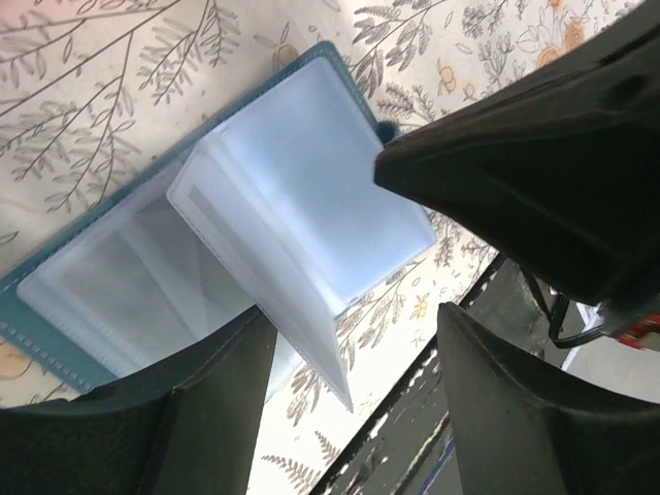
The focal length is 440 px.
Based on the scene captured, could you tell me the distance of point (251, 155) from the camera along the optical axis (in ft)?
0.57

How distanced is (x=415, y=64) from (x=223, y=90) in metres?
0.11

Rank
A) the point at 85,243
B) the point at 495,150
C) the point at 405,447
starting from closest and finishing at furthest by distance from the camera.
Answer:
1. the point at 495,150
2. the point at 85,243
3. the point at 405,447

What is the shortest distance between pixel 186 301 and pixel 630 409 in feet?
0.48

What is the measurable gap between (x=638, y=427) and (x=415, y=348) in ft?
0.70

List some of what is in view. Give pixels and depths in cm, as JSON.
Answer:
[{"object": "raised sleeve", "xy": [266, 259], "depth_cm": 15.1}]

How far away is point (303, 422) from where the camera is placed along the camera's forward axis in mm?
212

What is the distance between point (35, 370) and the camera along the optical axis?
0.503 ft

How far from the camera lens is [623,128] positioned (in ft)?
0.31

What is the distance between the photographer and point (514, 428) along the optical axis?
70 millimetres

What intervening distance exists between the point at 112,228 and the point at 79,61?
5.6 centimetres

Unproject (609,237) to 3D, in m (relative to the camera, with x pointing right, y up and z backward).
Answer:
(0.072, 0.003, -0.109)

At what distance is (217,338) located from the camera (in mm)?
108

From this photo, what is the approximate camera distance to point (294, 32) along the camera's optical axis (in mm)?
193

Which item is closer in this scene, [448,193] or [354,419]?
[448,193]

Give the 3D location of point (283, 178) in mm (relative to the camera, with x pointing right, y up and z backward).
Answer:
(-18, 27, -178)

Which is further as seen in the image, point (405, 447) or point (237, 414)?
point (405, 447)

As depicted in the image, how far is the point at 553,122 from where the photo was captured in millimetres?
97
